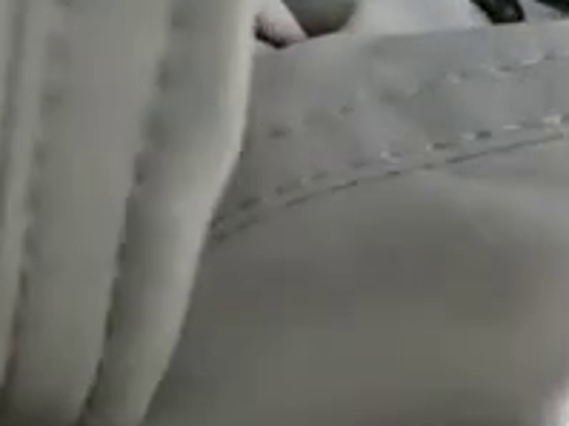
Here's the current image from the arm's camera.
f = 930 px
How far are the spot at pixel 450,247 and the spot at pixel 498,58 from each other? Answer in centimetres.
about 2.0 cm
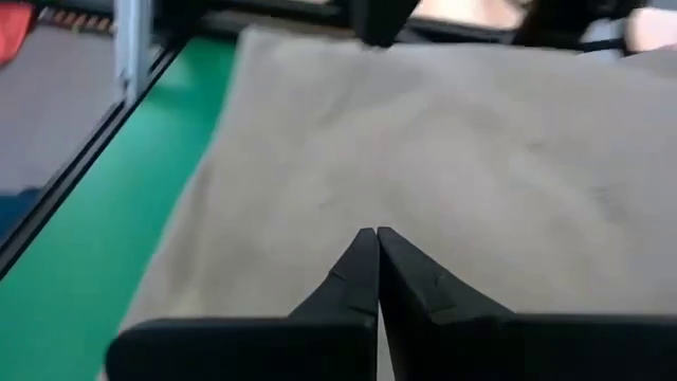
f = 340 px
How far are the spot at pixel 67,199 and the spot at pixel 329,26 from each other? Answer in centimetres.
about 28.9 cm
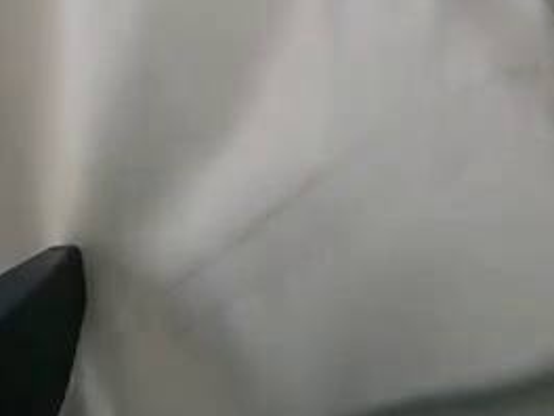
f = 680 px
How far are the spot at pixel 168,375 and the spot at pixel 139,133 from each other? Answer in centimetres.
about 3.8 cm
